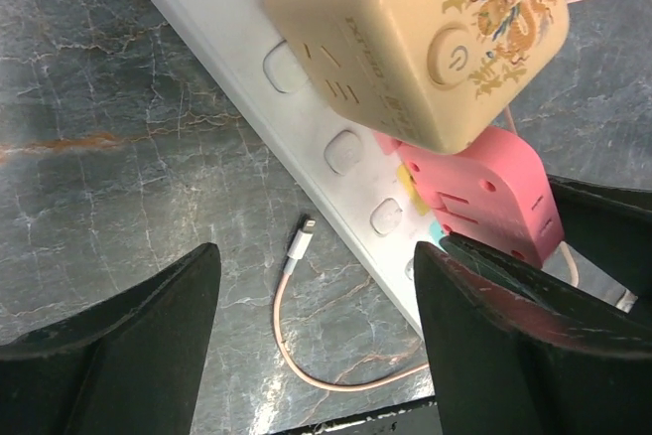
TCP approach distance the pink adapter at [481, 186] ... 2 centimeters.
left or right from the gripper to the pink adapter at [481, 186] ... Right.
